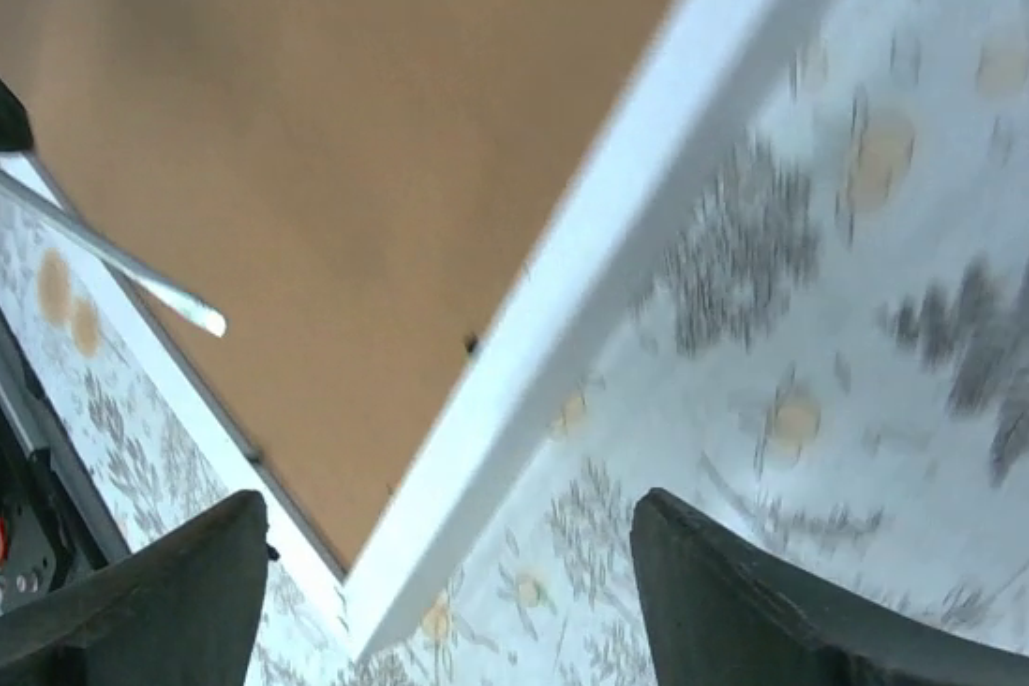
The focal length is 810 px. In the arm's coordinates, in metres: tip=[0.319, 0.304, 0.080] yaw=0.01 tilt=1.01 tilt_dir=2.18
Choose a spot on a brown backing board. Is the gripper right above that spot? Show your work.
Brown backing board: at (321, 111)
Where the gripper would land: (657, 453)
Error right in the picture: about -0.102 m
Error up in the picture: about 0.098 m
Picture right, in the arm's axes = (cos(yaw), sin(yaw)) = (cos(0.01), sin(0.01)) = (1.000, 0.010)
Picture up, in the arm's axes = (-sin(yaw), cos(yaw)) = (-0.010, 1.000)
Move = error right * picture right + error up * picture up = -0.102 * (1.000, 0.010) + 0.098 * (-0.010, 1.000) = (-0.103, 0.097) m
Goal = tip + move = (0.319, 0.304) + (-0.103, 0.097) = (0.216, 0.401) m
Length of the move = sqrt((-0.103)^2 + 0.097^2) = 0.141 m
Lined up (within 0.02 m)? 0.141 >= 0.02, so no
